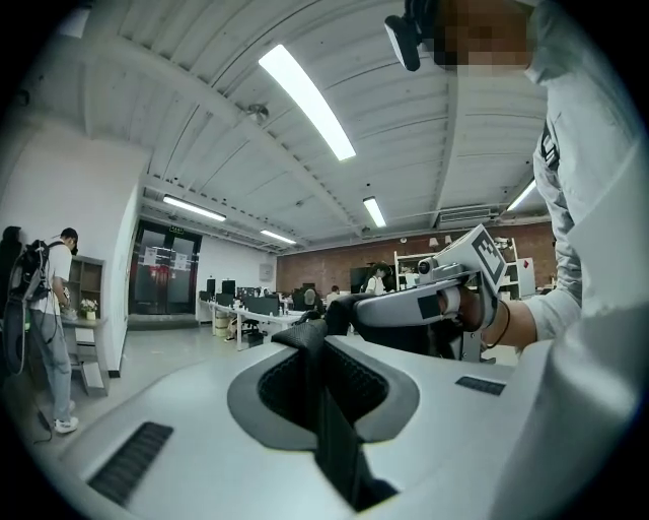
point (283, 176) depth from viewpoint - 7.3 ft.
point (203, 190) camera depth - 7.6 ft.
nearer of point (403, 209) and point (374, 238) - Point (403, 209).
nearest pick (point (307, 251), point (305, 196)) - Point (305, 196).
